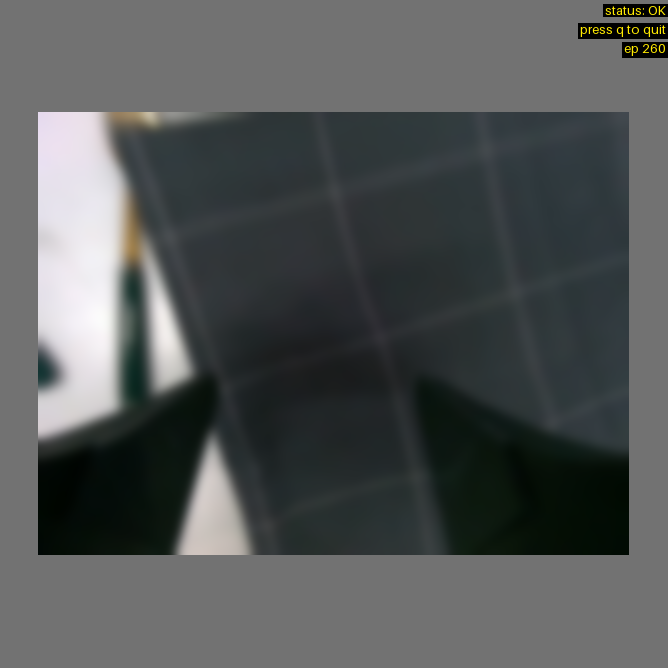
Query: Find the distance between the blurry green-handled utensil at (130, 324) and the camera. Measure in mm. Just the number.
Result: 195
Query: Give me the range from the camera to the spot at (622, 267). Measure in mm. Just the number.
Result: 235
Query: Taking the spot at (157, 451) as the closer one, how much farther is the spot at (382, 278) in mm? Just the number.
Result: 114
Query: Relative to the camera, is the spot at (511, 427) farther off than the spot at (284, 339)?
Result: No.
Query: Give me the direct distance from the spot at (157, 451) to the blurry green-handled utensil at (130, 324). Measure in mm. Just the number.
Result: 120
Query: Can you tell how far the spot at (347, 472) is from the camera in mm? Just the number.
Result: 219
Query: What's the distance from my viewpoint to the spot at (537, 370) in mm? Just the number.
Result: 231
